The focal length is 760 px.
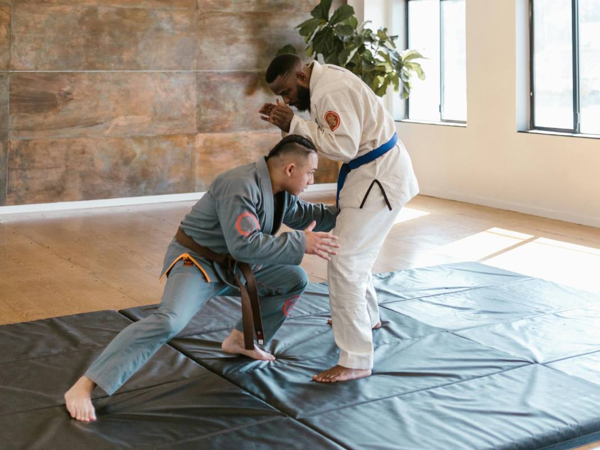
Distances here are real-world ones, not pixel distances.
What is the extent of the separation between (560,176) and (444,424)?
4326mm

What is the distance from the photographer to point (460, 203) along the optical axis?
725 cm

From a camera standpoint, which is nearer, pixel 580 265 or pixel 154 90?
pixel 580 265

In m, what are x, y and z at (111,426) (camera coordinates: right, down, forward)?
(-0.61, 0.65, 2.44)

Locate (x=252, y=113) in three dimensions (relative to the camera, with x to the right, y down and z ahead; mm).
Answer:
(-487, -1133, 7782)

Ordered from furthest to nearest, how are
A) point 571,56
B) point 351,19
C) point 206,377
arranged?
1. point 351,19
2. point 571,56
3. point 206,377

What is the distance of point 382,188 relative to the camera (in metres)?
2.92

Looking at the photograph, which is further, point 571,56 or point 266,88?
point 266,88

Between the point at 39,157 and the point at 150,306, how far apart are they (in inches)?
142

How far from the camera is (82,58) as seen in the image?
6.92 metres

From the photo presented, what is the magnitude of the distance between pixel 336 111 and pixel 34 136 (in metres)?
4.79

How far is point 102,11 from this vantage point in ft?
22.9

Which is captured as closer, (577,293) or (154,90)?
(577,293)

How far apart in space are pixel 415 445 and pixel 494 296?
1.81 metres

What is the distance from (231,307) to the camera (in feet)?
12.5

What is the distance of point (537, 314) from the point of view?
3637 mm

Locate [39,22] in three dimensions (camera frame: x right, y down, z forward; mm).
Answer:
(-2291, -1775, 6703)

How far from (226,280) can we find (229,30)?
5203 mm

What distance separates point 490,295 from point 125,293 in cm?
196

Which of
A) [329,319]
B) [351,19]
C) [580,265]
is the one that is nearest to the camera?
[329,319]

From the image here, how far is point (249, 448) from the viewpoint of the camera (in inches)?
90.2

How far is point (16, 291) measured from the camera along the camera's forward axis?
4.22m

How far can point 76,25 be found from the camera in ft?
22.5
